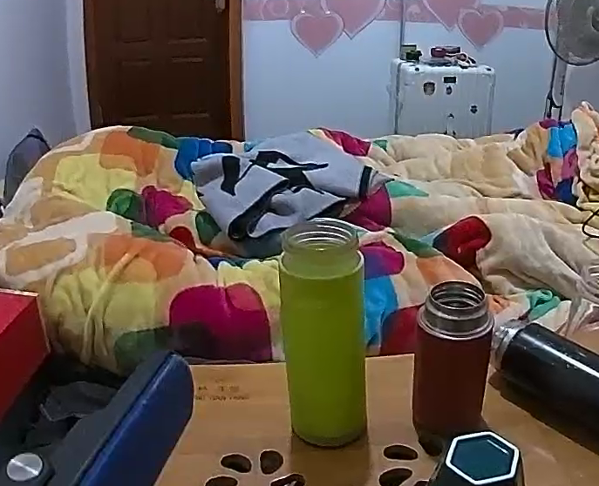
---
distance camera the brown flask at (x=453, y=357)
around 15.1 inches
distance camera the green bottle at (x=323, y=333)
around 14.9 inches
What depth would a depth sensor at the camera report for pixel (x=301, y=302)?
around 14.6 inches
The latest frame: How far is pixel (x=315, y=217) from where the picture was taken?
around 36.8 inches
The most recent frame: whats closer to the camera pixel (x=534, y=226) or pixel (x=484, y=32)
pixel (x=534, y=226)
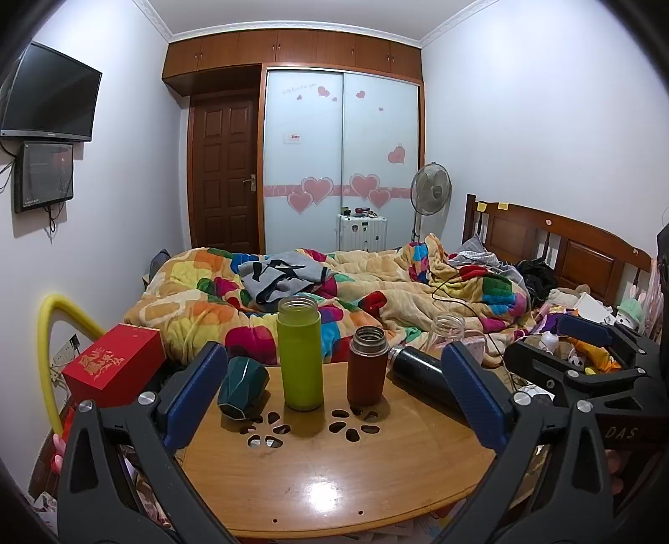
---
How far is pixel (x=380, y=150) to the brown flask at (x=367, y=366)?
around 89.6 inches
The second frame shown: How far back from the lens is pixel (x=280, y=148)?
around 81.3 inches
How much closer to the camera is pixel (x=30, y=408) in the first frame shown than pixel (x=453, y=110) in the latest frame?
41.4 inches
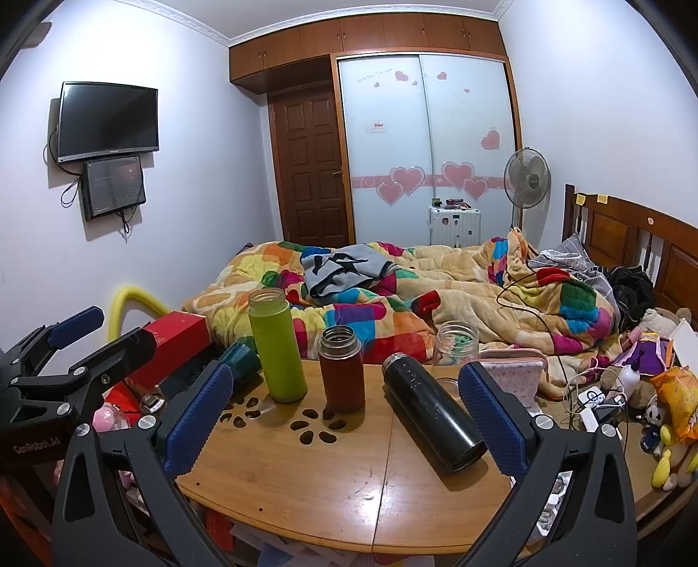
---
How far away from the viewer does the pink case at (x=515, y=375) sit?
around 19.2 inches
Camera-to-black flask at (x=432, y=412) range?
around 11.6 inches
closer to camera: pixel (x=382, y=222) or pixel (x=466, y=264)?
pixel (x=466, y=264)
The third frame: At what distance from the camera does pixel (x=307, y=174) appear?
around 109.4 inches
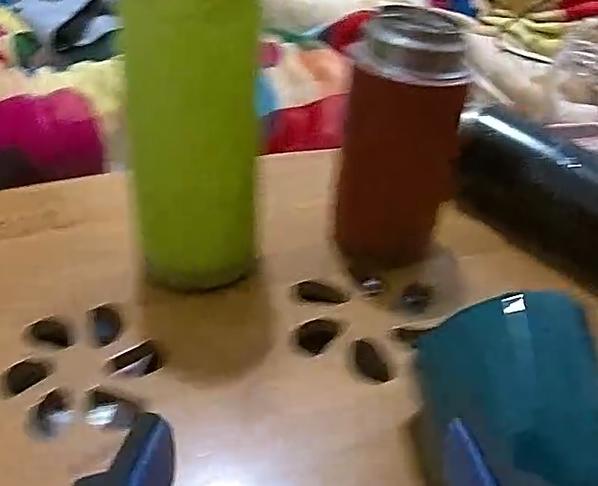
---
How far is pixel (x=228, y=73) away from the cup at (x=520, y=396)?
around 6.2 inches
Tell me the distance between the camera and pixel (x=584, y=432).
around 5.8 inches
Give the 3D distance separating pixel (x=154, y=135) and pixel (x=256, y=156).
around 2.0 inches
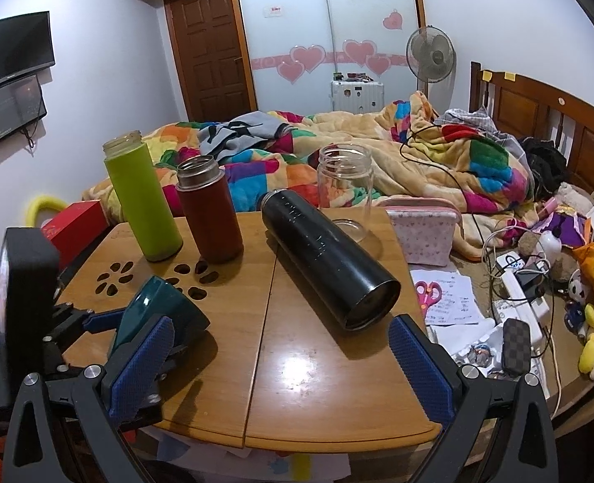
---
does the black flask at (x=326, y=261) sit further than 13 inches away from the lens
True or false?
false
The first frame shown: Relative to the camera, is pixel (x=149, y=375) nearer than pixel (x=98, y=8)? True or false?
true
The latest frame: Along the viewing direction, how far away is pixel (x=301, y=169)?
around 24.5 inches
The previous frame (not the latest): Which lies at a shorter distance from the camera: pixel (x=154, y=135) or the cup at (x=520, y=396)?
the cup at (x=520, y=396)
